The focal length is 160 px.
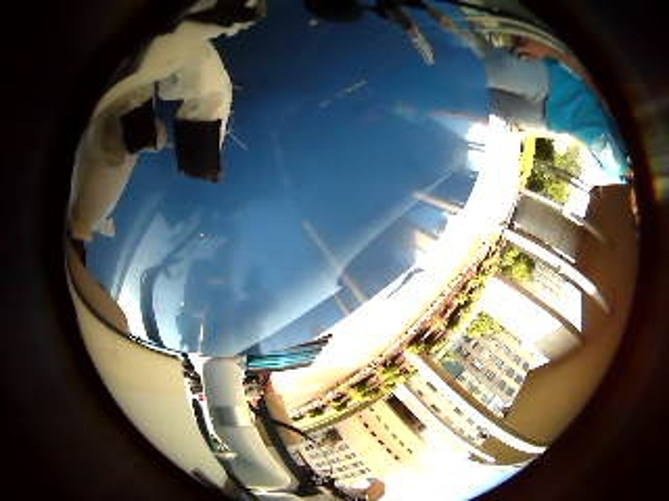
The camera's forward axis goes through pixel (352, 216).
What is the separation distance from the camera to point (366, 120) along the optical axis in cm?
15.1

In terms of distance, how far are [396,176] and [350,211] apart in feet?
0.278

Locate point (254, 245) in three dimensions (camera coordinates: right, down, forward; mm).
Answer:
(-96, 14, 148)

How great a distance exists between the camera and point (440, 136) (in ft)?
0.729

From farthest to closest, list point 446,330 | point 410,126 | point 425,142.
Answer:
point 446,330 → point 425,142 → point 410,126

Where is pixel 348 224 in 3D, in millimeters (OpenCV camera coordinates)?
(1, -9, 200)

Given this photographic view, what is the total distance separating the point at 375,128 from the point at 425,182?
0.458ft

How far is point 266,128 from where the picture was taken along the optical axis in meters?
0.110

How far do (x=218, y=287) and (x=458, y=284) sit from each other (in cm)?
547.4

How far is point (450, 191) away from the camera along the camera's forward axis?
311 mm

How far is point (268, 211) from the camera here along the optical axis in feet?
0.470

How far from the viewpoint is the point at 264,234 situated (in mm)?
150

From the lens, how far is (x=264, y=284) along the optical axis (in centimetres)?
17.3

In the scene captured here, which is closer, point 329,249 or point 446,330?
point 329,249

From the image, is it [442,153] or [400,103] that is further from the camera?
[442,153]

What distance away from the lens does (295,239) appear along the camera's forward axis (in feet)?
0.560

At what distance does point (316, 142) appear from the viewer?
0.453 ft

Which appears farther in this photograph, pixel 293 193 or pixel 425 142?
pixel 425 142

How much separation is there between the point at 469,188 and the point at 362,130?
398 mm

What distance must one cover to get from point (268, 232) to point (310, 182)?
0.066 metres

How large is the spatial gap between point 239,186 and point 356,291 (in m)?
0.240

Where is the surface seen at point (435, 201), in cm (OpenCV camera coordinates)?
(18.0, -6.2, 29.3)

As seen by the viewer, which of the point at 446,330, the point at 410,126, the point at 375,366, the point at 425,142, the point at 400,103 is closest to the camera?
the point at 400,103
